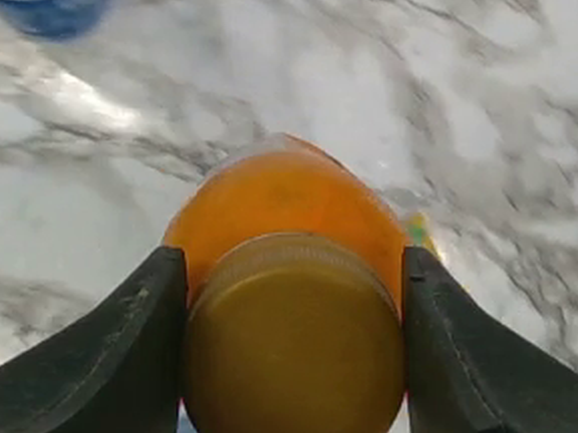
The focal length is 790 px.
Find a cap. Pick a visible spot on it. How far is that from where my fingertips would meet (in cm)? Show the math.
Where the fingertips would meet: at (298, 264), depth ≈ 14.9 cm
Cap: at (292, 345), depth ≈ 12.5 cm
Ahead = object depth - fingertip depth = 12.5 - 14.9 = -2.4 cm
Right of the fingertips ≈ 0.0 cm
Down from the fingertips ≈ 1.0 cm
Total distance = sqrt(ahead^2 + right^2 + down^2) = sqrt((-2.4)^2 + 0.0^2 + 1.0^2) = 2.6 cm
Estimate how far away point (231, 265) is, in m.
0.132
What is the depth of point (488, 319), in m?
0.103
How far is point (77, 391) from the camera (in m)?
0.085
